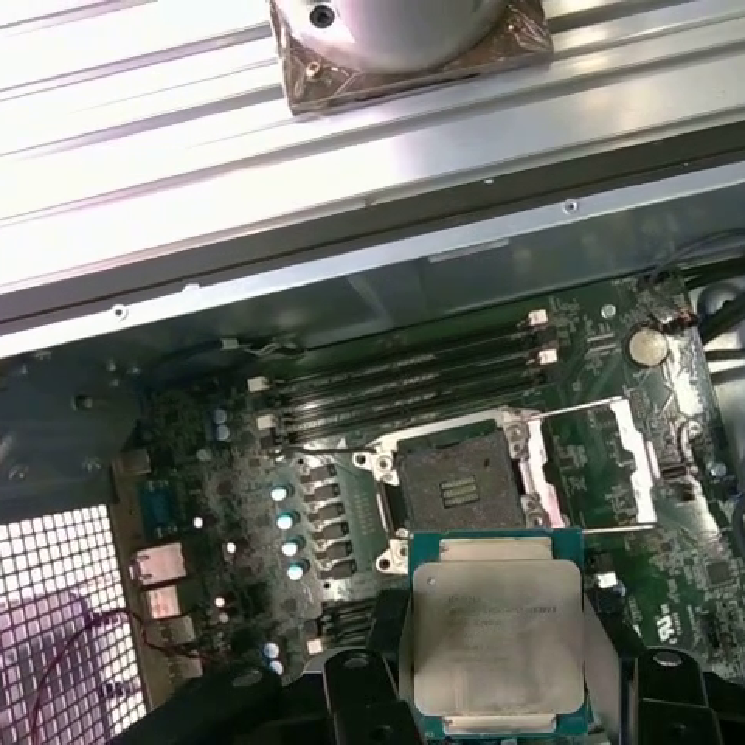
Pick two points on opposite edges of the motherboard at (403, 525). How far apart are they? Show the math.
True size: about 30.4 cm
Endpoints: (134, 572), (732, 469)
Size in pixels = sqrt((732 - 134)^2 + (572 - 469)^2) = 607 px
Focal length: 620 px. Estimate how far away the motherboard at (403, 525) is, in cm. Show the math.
Depth = focal length * true size / size in pixels = 620 * 30.4 / 607 = 31.1 cm
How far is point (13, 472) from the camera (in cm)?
21.4
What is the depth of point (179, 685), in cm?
30.3
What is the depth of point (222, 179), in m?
0.365
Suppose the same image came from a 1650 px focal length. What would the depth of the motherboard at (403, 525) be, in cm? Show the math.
Depth = focal length * true size / size in pixels = 1650 * 30.4 / 607 = 82.6 cm
